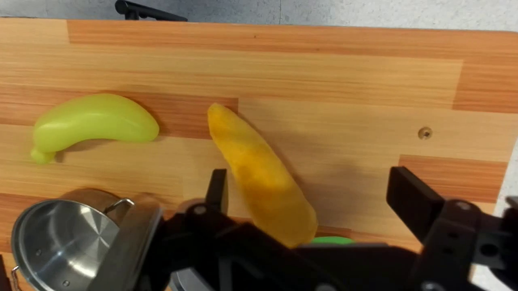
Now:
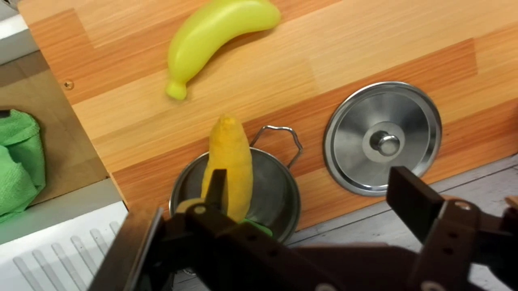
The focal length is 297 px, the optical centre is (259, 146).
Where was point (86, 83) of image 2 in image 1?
out of view
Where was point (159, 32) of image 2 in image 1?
[46, 95]
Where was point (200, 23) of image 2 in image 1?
[68, 113]
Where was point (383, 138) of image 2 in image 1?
hidden
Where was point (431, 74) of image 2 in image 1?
hidden
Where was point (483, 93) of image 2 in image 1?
hidden
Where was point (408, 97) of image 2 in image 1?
hidden
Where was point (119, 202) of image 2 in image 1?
out of view
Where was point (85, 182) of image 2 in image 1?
out of view
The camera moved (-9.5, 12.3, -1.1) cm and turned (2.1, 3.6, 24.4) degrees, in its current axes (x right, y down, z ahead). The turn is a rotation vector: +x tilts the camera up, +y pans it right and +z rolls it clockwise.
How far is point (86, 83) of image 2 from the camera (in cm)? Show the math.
Same point in image 1: out of view, so can't triangulate
Estimated depth ≈ 22.4 cm
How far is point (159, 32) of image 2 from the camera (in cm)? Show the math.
Same point in image 1: (46, 95)
Lens distortion: small
With the camera's turn undone = (46, 95) rotated by (-2.1, -3.6, -24.4) degrees = (17, 205)
Disparity in y = 205 - 32 = 173 px
Pixels from centre = 205 - 146 = 59 px
Depth = (focal length · move down - pixels from centre · move ahead) / disparity = (297 · 12.3 - 59 · (-1.1)) / 173 = (3653.1 - (-64.9)) / 173 = 3718 / 173 = 21.5 cm
